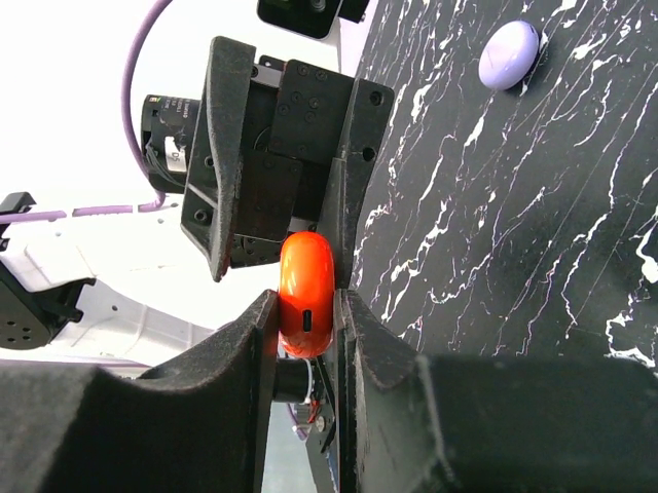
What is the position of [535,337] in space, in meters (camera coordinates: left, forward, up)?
(-0.130, 0.255, -0.055)

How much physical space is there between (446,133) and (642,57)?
0.581ft

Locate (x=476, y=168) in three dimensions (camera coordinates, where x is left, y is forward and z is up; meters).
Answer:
(-0.123, 0.338, 0.068)

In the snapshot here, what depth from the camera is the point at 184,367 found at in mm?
75

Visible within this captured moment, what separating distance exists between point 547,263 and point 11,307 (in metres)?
0.432

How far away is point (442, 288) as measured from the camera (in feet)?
1.157

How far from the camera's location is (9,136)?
0.624 m

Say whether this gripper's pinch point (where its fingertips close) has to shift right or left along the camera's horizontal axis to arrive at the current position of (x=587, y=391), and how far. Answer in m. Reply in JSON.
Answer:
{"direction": "right", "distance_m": 0.029}

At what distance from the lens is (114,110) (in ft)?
2.105

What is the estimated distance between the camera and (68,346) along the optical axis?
42.0 centimetres

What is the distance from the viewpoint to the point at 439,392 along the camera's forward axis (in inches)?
1.40

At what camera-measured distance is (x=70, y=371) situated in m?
0.033

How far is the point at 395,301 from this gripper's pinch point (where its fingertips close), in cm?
28.5

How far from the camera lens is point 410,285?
0.401 meters

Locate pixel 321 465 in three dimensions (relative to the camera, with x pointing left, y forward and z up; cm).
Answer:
(1.1, 52.4, -28.1)

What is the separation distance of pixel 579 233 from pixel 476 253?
88 mm

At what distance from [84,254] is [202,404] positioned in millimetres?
346

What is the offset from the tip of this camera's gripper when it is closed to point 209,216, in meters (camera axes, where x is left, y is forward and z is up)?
(0.054, 0.058, 0.034)

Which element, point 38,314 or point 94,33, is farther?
point 94,33

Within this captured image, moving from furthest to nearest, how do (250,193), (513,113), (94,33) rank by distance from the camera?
(94,33)
(513,113)
(250,193)

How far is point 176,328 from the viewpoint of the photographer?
1.611ft

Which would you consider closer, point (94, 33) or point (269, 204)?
point (269, 204)

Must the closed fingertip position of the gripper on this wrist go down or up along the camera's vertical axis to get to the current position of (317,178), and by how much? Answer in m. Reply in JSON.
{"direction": "up", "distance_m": 0.055}

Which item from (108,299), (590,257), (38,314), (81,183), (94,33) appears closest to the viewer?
(590,257)

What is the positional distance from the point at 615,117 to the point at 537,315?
0.411 feet

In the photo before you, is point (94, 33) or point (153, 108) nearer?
point (153, 108)

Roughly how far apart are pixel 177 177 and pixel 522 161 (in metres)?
0.246
